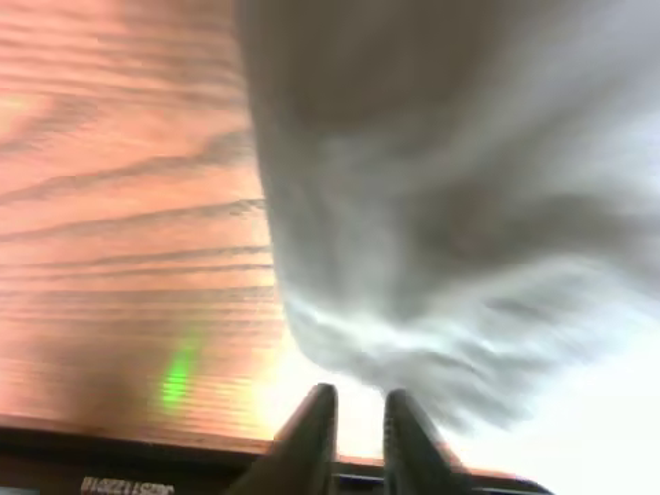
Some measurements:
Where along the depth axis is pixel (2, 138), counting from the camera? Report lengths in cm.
About 10.3 cm.
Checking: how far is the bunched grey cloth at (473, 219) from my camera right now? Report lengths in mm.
About 100 mm.
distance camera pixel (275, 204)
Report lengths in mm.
About 106 mm.
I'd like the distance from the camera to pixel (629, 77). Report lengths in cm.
About 7.2 cm.
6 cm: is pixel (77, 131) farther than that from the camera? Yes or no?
Yes.
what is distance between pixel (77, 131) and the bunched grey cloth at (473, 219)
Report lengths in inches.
About 3.5 in.
